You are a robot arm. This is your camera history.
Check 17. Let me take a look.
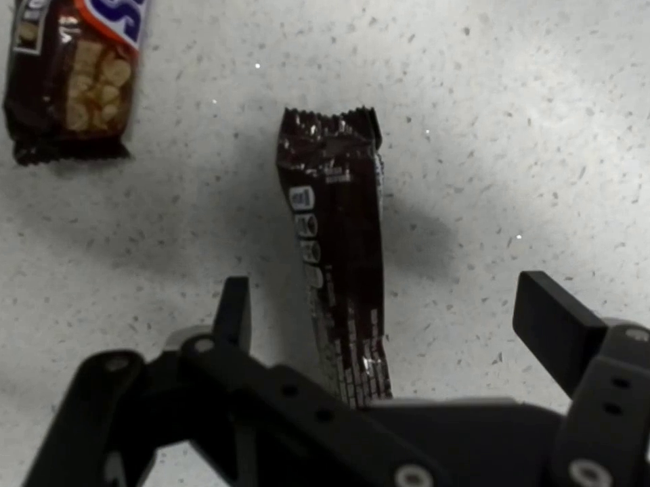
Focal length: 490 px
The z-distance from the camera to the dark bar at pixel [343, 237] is 15.0 cm.
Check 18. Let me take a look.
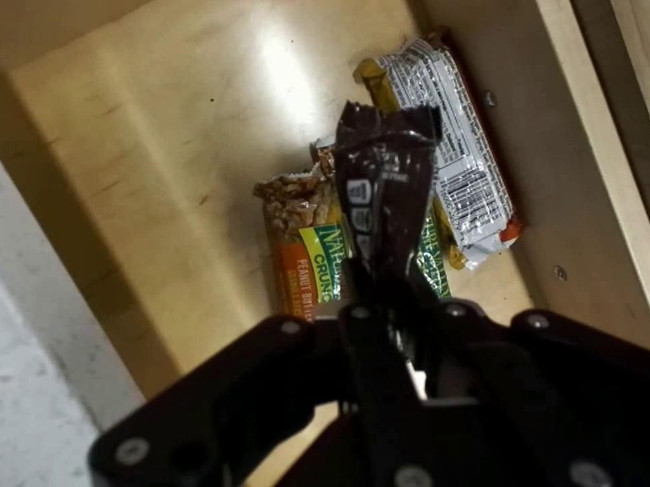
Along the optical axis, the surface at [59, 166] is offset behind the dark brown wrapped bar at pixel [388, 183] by 11.3 cm.
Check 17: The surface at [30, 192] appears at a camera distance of 16.7 cm.
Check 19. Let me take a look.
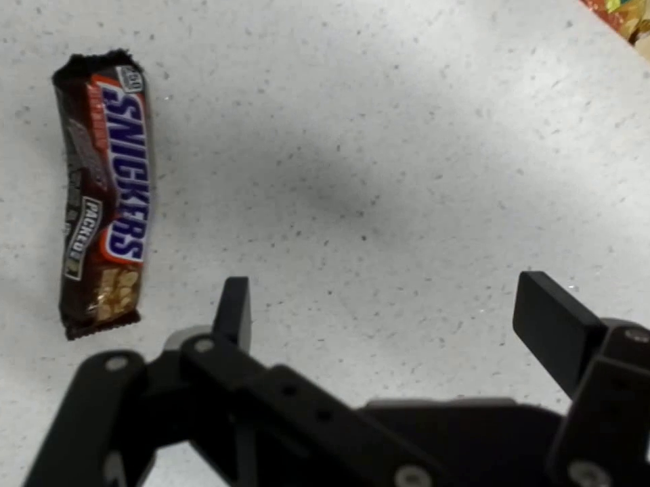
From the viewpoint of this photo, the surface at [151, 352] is 25.1 cm away.
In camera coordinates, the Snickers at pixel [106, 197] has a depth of 20.3 cm.
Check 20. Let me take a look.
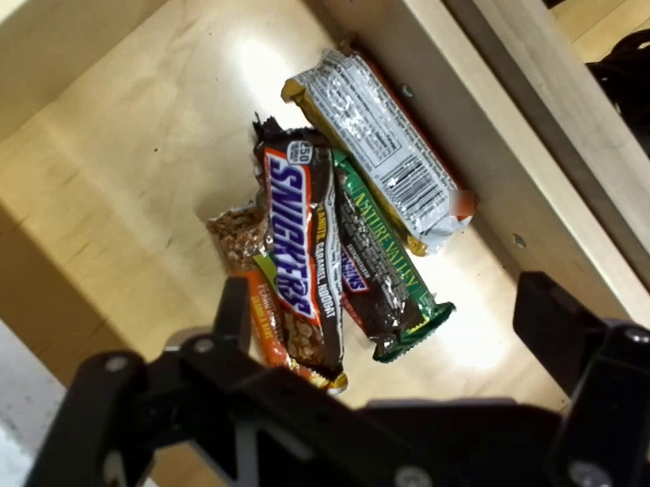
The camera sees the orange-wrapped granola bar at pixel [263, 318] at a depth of 27.0 cm.
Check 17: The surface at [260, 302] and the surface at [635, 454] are 13.3 cm apart.
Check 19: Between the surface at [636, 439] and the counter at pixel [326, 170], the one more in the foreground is the surface at [636, 439].
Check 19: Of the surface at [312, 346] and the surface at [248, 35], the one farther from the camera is the surface at [312, 346].
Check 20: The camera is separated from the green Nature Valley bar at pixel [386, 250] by 27.2 cm.
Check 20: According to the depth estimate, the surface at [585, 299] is 25.6 cm from the camera.
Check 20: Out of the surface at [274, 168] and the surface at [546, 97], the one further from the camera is the surface at [274, 168].
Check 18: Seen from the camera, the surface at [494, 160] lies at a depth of 26.4 cm.
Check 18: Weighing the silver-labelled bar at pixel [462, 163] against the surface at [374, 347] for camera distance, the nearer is the surface at [374, 347].
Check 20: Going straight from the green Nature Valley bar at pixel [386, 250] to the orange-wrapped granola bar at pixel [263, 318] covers 7.7 cm.
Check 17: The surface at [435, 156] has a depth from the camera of 17.4 cm.
